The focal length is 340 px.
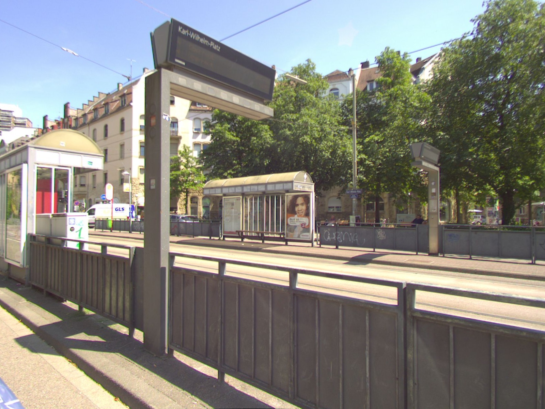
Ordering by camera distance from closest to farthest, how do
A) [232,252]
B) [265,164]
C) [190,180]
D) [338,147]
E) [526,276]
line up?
[526,276], [232,252], [338,147], [265,164], [190,180]

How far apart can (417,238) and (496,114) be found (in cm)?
1022

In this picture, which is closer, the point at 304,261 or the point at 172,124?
the point at 172,124

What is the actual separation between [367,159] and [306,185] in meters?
12.8

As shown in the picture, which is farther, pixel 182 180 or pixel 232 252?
pixel 182 180

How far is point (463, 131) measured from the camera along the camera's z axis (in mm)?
17697

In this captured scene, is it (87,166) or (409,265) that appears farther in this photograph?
(409,265)

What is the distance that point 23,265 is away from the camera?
19.5 feet

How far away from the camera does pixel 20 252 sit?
233 inches

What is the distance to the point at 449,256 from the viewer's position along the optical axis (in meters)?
10.5

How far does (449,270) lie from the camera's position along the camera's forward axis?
8702mm

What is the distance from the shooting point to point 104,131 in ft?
159

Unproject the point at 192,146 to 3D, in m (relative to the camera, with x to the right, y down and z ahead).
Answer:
(-10.78, -7.63, 45.29)

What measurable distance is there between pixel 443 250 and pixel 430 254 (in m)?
0.46

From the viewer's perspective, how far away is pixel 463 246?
405 inches

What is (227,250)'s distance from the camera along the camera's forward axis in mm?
13720

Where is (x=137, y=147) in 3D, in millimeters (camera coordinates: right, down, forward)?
(-17556, -7191, 43200)

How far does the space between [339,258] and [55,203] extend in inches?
305

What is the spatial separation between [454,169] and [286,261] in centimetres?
1523

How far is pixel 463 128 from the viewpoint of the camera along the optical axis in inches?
725

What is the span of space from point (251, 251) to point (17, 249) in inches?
316

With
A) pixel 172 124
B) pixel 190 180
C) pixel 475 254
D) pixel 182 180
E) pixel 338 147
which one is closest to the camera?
pixel 172 124

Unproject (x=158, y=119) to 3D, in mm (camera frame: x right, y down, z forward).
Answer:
(-1078, -785, 3153)
